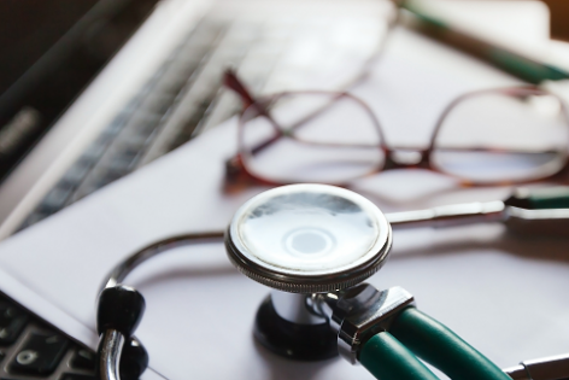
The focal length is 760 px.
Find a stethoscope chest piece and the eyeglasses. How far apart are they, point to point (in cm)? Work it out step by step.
Stethoscope chest piece: at (305, 258), depth ≈ 18.2 cm
Eyeglasses: at (364, 150), depth ≈ 29.6 cm
Gap in the image plane ≈ 4.8 cm
Depth gap = 29.6 − 18.2 = 11.4 cm
Total distance = √(gap in the image plane² + depth gap²) = √(4.8² + 11.4²) = 12.4 cm
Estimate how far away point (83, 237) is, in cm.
24.0
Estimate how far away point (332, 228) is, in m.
0.20
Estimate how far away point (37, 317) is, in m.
0.21
